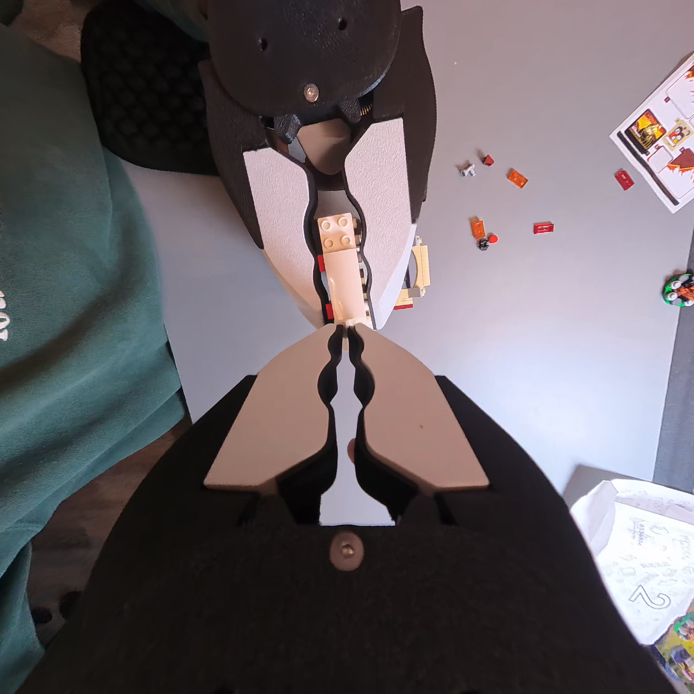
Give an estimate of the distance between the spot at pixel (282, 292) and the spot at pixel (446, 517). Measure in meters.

roughly 0.297 m

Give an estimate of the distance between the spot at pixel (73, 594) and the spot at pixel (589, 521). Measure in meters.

roughly 2.531 m

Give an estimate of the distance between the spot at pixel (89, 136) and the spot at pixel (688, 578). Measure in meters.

roughly 0.777 m

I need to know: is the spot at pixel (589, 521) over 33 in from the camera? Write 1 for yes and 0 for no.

0

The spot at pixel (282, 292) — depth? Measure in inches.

Estimated at 12.8 in.

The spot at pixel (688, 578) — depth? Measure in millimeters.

About 343 mm.

